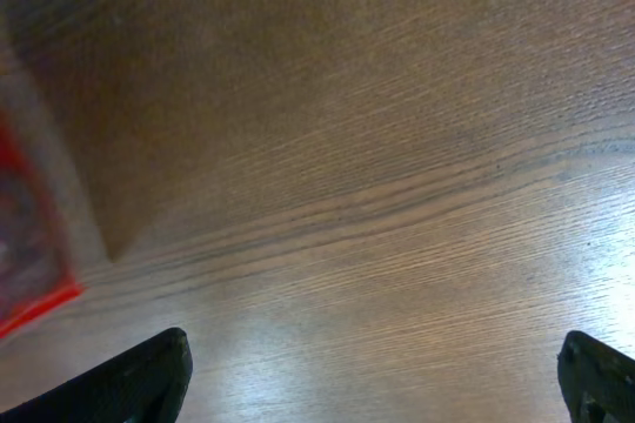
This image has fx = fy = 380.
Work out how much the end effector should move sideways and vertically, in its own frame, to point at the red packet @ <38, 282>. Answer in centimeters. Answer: It's 26.3 cm to the left and 10.3 cm down in the gripper's frame.
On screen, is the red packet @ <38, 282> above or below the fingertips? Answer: The red packet @ <38, 282> appears above the fingertips in the image.
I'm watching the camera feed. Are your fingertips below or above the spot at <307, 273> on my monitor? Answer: The fingertips appear below the spot at <307, 273> in the frame.
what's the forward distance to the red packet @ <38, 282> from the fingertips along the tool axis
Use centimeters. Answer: Something like 17.1 cm.
